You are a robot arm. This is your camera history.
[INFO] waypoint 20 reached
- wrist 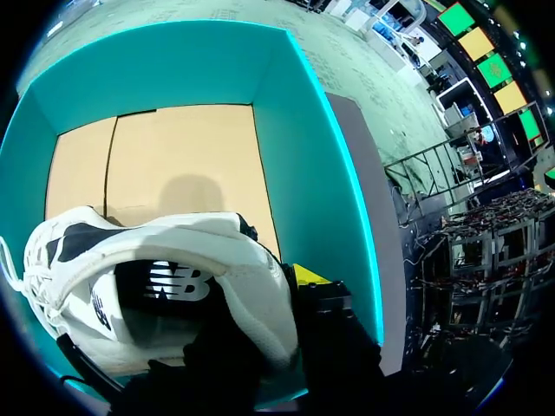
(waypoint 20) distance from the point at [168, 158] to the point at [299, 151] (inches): 6
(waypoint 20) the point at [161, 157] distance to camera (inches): 7
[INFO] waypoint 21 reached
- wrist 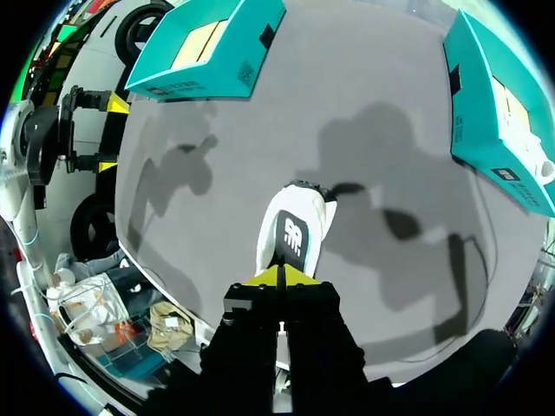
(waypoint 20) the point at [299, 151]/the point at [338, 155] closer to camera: point at [338, 155]
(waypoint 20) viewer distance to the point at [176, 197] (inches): 7
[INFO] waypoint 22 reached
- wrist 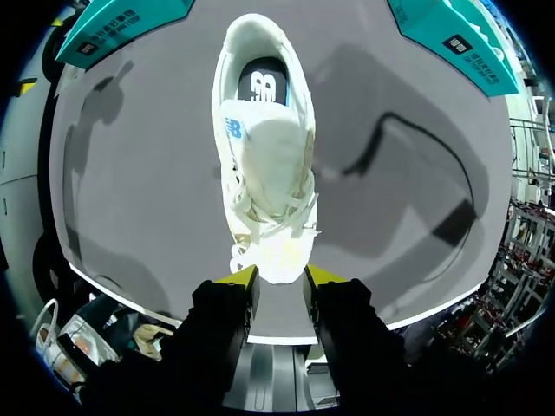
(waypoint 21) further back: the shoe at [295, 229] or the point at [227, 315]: shoe at [295, 229]
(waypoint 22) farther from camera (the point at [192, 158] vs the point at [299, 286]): point at [299, 286]
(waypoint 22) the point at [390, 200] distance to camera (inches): 9
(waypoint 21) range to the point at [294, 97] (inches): 12
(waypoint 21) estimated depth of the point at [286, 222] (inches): 10
